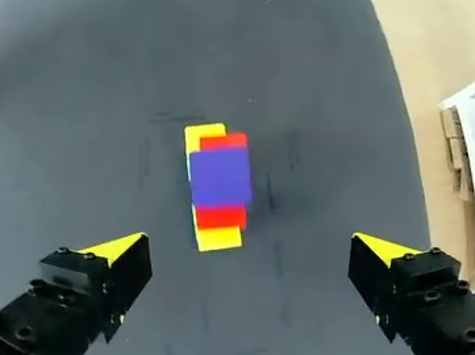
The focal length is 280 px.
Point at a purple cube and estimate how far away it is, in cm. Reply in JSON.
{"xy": [220, 175], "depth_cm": 17.2}
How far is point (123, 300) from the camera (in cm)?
7.5
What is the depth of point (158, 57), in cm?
31.0
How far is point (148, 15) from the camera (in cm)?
32.5
